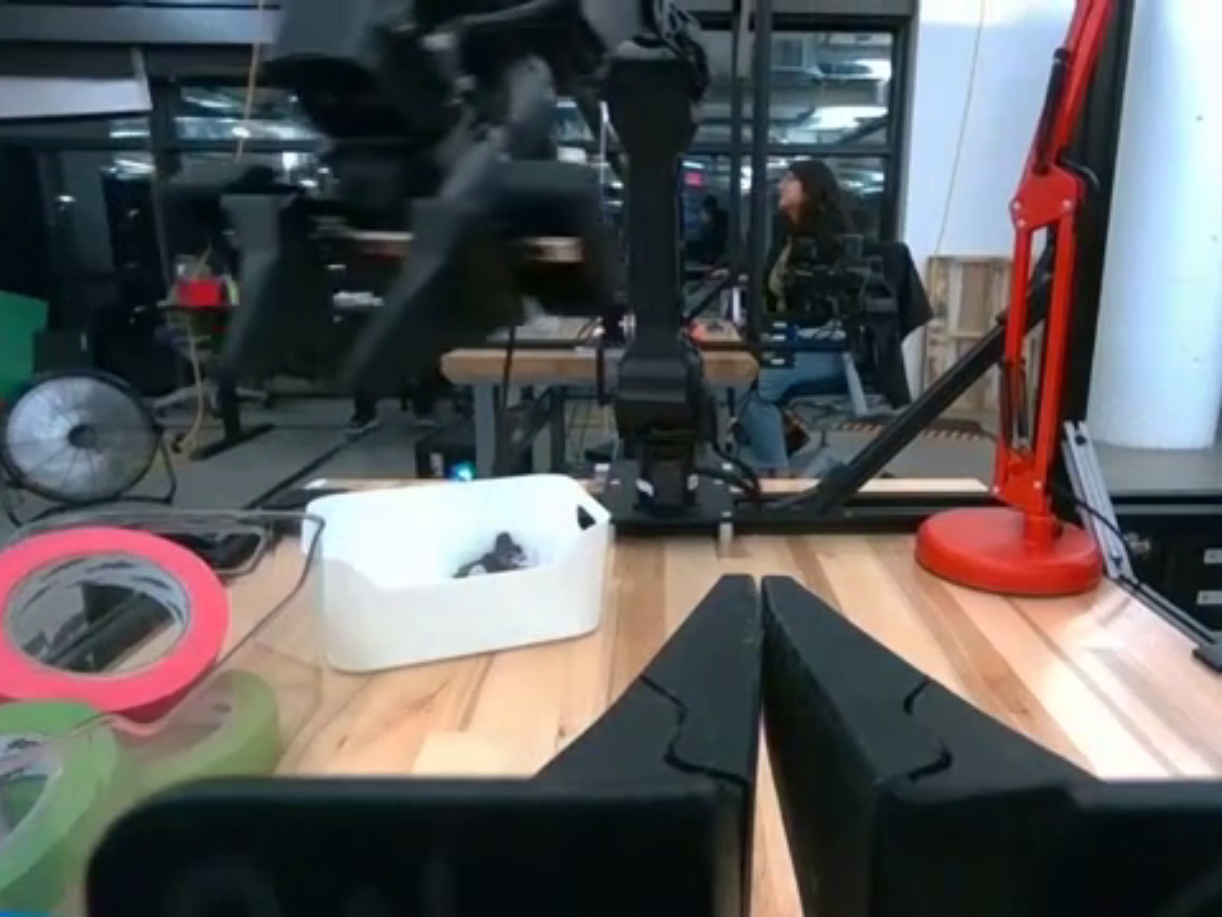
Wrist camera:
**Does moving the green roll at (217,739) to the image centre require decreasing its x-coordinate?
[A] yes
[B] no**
B

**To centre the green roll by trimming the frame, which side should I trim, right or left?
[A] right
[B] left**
A

